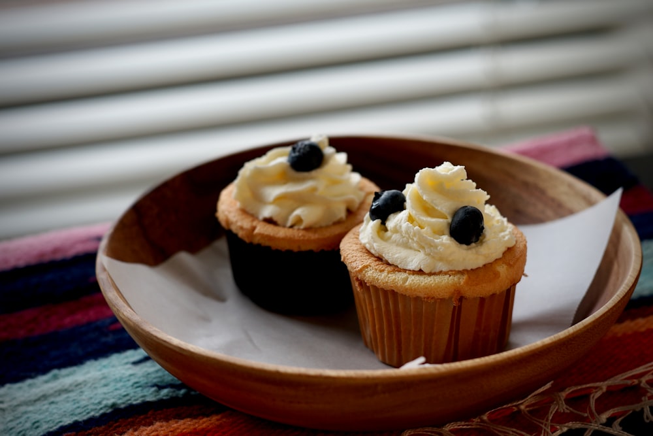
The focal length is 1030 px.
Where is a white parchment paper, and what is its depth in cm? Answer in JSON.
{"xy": [337, 338], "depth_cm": 45.4}
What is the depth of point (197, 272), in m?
0.497
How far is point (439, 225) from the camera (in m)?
0.414
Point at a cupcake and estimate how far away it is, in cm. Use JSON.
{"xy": [434, 270], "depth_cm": 40.8}
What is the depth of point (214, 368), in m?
0.368
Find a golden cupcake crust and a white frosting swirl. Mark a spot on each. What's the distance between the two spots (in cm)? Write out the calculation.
Golden cupcake crust: at (435, 280), depth ≈ 40.6 cm
White frosting swirl: at (434, 222), depth ≈ 41.4 cm
Gap across the image ≈ 2.3 cm
Depth gap = 41.4 - 40.6 = 0.8 cm
Distance = √(gap across the image² + depth gap²) = √(2.3² + 0.8²) = 2.4 cm
